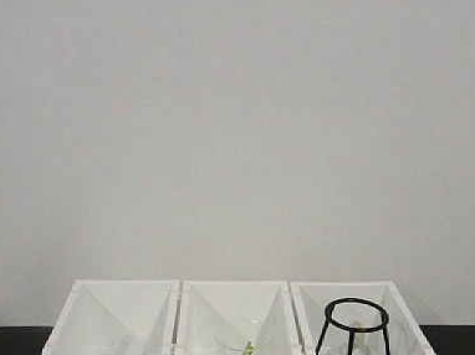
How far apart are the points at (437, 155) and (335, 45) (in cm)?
22.1
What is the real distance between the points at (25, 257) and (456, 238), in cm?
67.2
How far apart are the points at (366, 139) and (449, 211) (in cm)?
17.8
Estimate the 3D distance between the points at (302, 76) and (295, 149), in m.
0.10
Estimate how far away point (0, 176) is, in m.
0.90
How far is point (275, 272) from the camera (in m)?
0.96
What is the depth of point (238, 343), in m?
0.92
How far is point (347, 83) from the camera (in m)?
0.85
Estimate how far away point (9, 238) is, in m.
0.94
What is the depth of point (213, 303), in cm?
90.6
